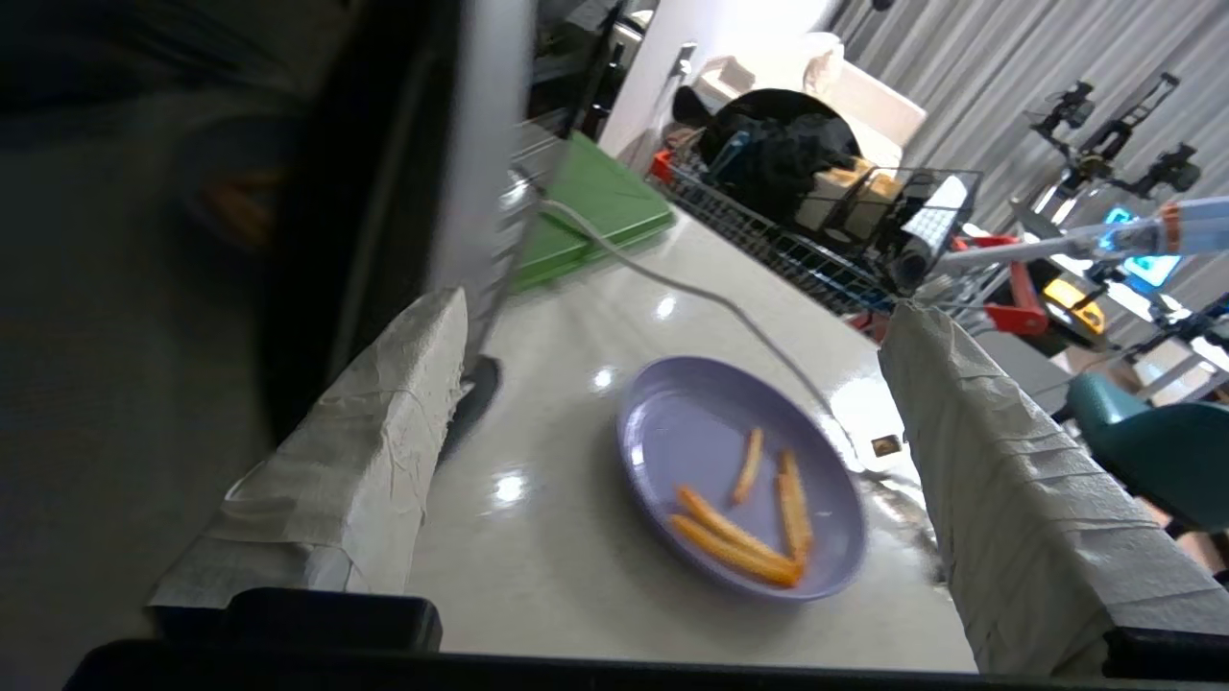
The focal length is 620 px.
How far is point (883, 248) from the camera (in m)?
0.993
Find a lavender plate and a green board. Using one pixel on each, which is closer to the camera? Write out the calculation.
Lavender plate: at (697, 401), depth ≈ 49.5 cm
Green board: at (599, 188), depth ≈ 62.1 cm
Compare the depths: 49.5 < 62.1
Closer to the camera: lavender plate
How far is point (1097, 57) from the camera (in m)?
2.548
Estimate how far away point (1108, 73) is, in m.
2.534
